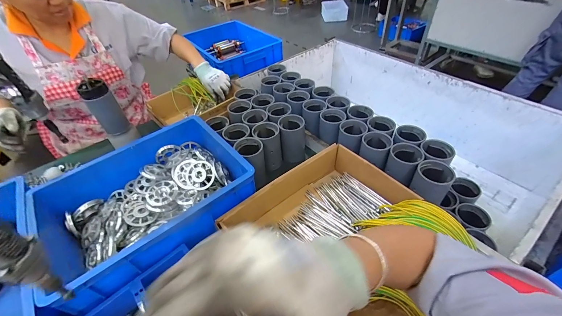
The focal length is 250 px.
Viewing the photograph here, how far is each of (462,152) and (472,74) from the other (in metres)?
1.69

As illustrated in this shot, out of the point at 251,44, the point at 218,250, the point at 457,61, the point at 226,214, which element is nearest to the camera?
the point at 218,250

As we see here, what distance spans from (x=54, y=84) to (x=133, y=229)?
0.56 metres

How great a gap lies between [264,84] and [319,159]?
1.284 ft

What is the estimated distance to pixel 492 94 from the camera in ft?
2.78

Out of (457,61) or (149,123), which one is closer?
(149,123)

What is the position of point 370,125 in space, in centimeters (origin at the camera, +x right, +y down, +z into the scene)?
(24.3, -8.8, 69.4)

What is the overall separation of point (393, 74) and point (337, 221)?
0.81 m

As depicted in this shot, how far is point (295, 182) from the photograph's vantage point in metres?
0.63

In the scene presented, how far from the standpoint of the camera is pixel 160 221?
0.59 metres

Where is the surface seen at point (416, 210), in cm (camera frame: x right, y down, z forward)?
(27.2, 10.6, 51.1)

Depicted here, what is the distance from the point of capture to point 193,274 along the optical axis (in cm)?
15.9

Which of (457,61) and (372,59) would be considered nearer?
(372,59)

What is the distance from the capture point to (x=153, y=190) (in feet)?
2.05

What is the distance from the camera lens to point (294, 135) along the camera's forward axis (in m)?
0.70

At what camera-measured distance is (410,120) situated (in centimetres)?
113.9

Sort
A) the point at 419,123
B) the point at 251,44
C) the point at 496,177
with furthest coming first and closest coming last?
the point at 251,44 → the point at 419,123 → the point at 496,177

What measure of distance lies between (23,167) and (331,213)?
1.47m

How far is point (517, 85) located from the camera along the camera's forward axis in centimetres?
154.5

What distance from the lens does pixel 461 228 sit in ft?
1.62

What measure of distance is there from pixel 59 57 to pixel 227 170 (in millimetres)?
651

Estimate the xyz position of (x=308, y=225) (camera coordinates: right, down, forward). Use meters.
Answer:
(0.063, 0.156, 0.581)

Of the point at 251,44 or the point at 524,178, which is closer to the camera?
the point at 524,178
